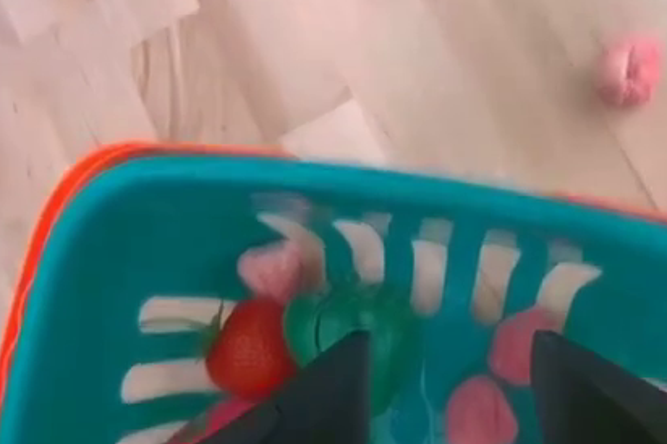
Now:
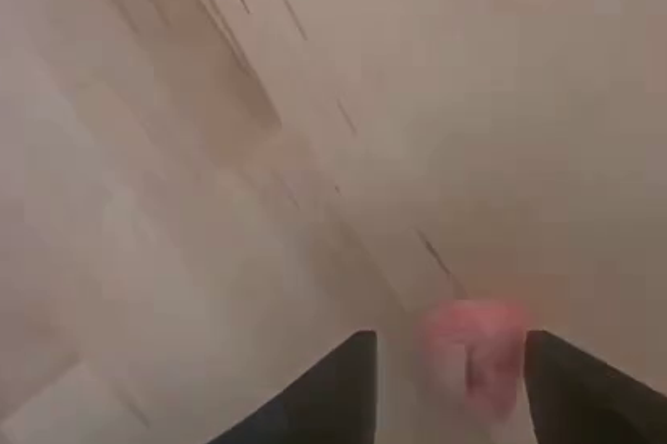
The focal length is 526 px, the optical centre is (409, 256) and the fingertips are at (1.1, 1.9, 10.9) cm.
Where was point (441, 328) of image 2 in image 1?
[615, 45]
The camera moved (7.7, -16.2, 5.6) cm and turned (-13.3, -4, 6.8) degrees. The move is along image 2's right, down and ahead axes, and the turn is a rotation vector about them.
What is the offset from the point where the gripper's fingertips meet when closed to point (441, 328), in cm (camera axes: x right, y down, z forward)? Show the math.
In image 1: (615, 45)
Lens distortion: small
With the camera's turn undone = (615, 45) rotated by (13.3, 4, -6.8) degrees = (653, -156)
Disparity in y = -156 - 328 = -484 px
Pixels from centre = -156 - 256 = -412 px
Depth = (focal length * move down - pixels from centre * move ahead) / disparity = (526 * (-16.2) - (-412) * 5.6) / (-484) = (-8521.2 - (-2307.2)) / (-484) = -6214 / (-484) = 12.8 cm
Right of the camera = (x - centre x) * depth / focal length = (441 - 409) * 12.8 / 526 = 0.8 cm
Down from the camera = (y - centre y) * depth / focal length = (328 - 256) * 12.8 / 526 = 1.8 cm
From the fingertips = (right, down, depth) - fingertips = (0.8, 1.8, 12.8) - (1.1, 1.9, 10.9) = (-0.3, -0.1, 1.9) cm
Between the fingers? no
